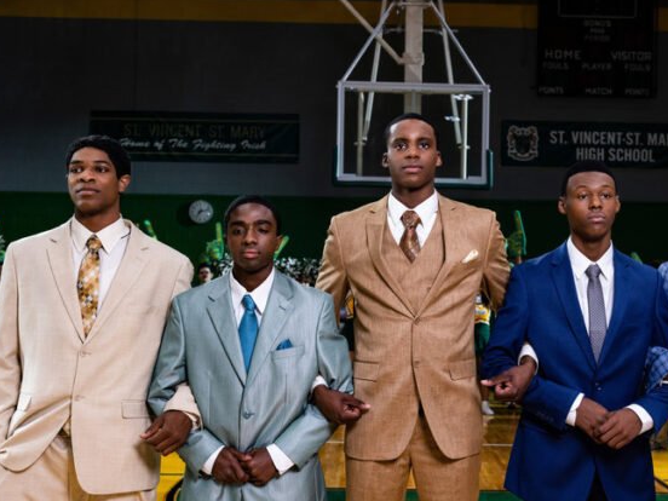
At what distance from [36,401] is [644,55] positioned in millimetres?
11024

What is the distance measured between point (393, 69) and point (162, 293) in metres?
9.60

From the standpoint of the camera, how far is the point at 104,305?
2426 millimetres

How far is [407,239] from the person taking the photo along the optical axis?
101 inches

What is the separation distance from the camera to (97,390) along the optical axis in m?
2.38

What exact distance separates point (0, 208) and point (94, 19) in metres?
2.91

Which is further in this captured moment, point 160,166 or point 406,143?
point 160,166

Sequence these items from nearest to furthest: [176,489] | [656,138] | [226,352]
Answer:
[226,352]
[176,489]
[656,138]

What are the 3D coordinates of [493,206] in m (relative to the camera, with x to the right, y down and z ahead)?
(2.22, -0.62, 11.86)

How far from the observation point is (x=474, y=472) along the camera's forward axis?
252 cm

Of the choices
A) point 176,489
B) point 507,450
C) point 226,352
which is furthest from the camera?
point 507,450

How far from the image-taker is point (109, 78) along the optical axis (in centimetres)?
1230

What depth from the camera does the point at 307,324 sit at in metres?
2.45

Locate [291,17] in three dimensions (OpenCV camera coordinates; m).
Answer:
(-0.58, -3.23, 12.15)

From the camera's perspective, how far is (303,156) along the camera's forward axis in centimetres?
1212

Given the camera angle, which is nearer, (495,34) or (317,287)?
(317,287)

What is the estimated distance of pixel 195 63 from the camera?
12237mm

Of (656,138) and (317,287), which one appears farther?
(656,138)

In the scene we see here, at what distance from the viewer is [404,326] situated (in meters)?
2.49

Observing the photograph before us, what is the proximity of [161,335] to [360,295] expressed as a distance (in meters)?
0.58

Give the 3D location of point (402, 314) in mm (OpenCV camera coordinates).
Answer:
(200, 185, 2494)

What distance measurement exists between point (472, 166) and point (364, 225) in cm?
897

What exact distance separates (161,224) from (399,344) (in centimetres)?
1003
